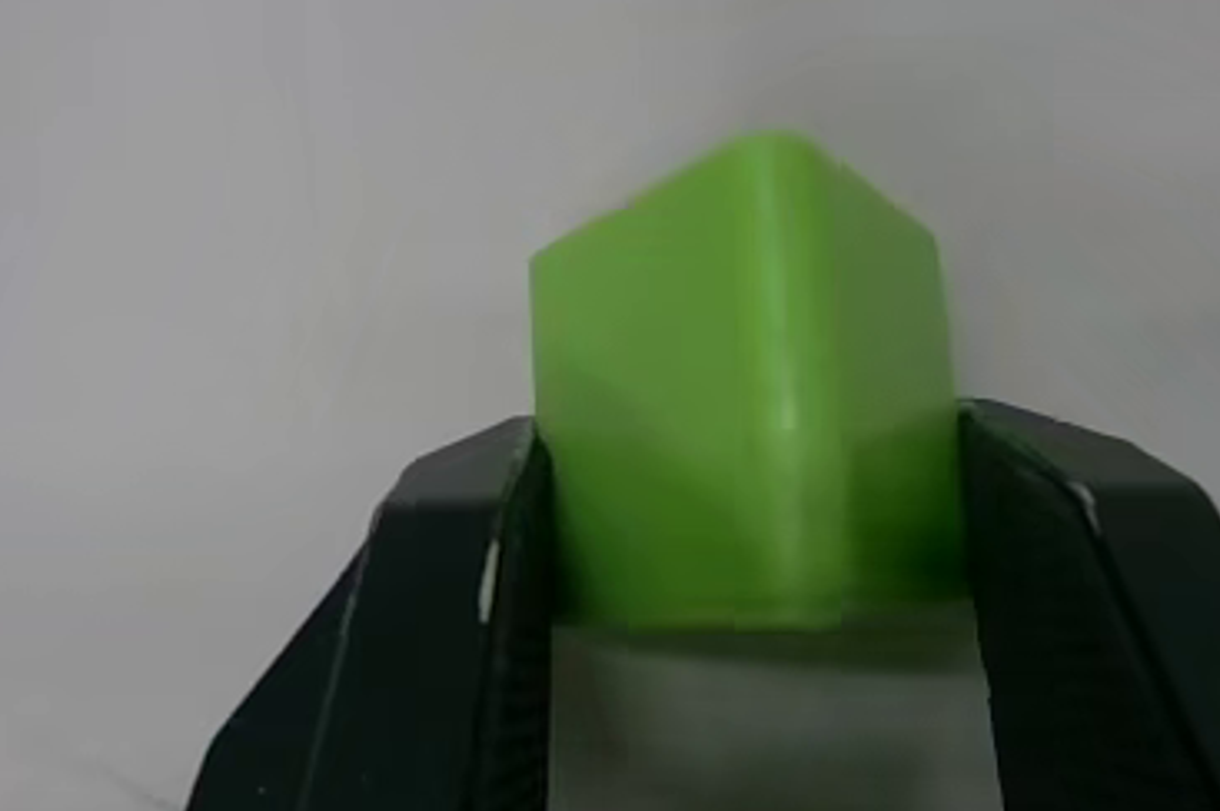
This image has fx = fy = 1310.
The width of the light green block at (749,387) is 3.0 cm.
